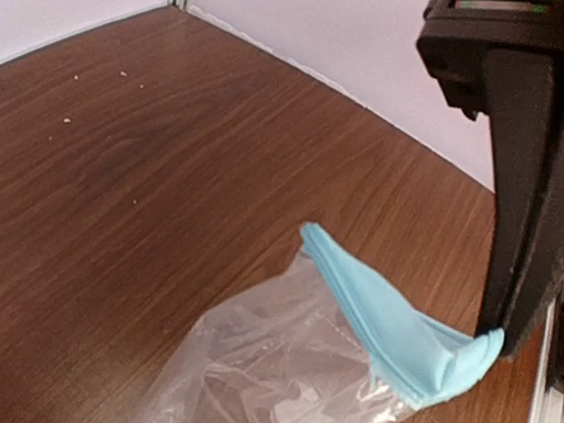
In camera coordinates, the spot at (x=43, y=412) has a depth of 0.222 meters.
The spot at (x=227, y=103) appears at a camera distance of 0.494 meters.
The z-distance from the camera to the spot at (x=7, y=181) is 0.330 meters.
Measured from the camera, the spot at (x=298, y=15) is 0.612 meters away.
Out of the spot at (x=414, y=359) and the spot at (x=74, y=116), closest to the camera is the spot at (x=414, y=359).
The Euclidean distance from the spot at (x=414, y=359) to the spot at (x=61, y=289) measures 0.281 meters.
